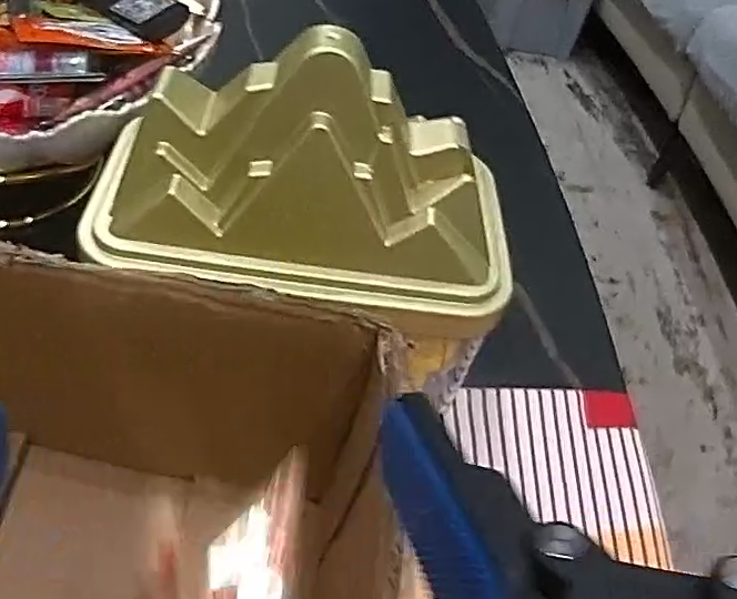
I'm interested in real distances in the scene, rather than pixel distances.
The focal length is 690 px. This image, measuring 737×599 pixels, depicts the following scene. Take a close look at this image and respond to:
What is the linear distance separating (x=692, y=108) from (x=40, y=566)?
48.04 inches

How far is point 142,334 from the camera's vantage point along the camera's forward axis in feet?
0.809

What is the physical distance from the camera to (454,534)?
0.094 metres

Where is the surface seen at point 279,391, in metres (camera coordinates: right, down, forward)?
(-0.034, 0.036, 0.267)

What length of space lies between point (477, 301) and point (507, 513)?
8.87 inches

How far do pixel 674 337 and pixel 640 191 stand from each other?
0.361 m

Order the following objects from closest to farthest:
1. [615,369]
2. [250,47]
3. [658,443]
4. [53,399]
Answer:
[53,399], [615,369], [250,47], [658,443]

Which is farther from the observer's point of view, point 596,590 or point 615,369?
point 615,369

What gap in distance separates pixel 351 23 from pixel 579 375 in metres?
0.457

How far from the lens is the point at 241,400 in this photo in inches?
10.76

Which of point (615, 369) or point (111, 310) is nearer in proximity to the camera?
point (111, 310)

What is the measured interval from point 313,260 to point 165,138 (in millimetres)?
86

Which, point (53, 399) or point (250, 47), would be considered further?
point (250, 47)

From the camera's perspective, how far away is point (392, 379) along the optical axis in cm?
22.3

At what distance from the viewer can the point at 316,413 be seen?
10.86 inches

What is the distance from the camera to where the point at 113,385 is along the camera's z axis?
27.3 cm

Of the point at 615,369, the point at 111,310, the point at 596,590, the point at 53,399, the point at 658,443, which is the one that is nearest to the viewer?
the point at 596,590

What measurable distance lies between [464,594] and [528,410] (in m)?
0.329

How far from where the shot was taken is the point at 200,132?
290mm

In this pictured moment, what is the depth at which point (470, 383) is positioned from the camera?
1.356 ft

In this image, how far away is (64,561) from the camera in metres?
0.287

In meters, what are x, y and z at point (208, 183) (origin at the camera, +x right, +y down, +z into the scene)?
(-0.071, -0.052, 0.298)

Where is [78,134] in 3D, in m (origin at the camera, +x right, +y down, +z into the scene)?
(-0.160, -0.092, 0.349)
